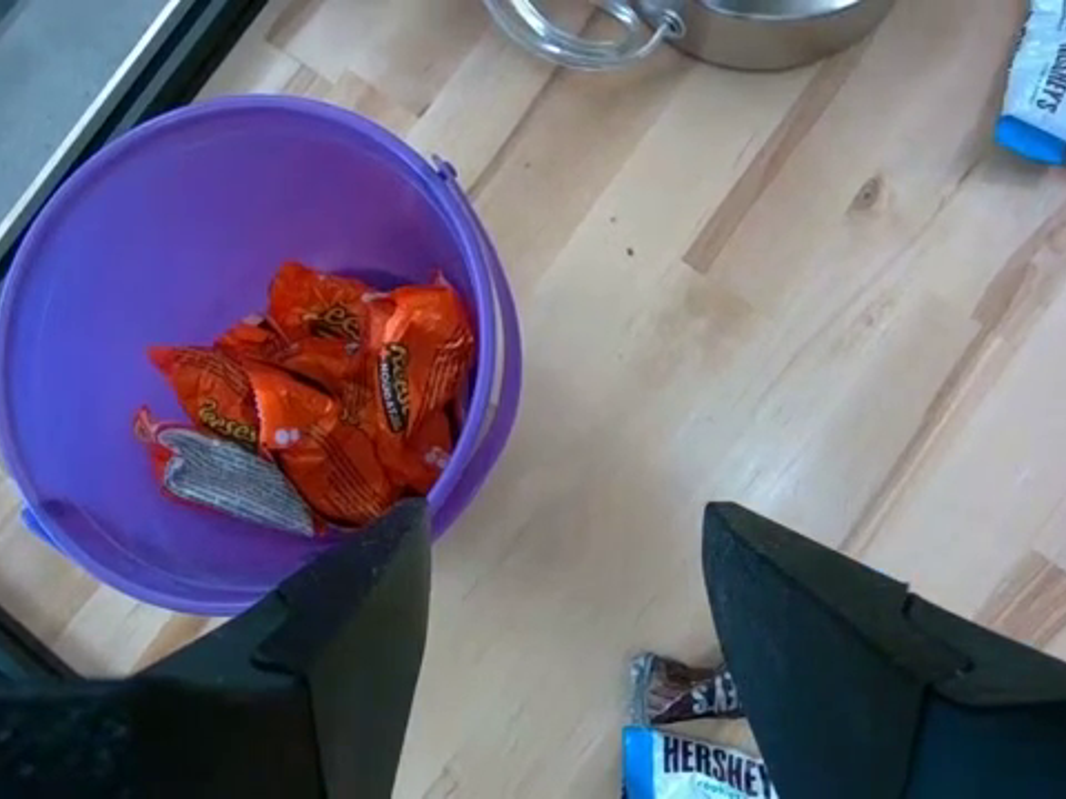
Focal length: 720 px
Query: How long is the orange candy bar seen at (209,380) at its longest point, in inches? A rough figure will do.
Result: I make the orange candy bar seen at (209,380) about 2 inches.
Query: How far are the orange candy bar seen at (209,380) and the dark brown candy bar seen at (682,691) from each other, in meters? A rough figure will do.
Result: Close to 0.21 meters.
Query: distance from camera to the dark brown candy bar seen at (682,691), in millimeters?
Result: I'd say 273 millimeters.
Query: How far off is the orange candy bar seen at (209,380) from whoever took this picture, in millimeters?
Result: Somewhere near 262 millimeters.
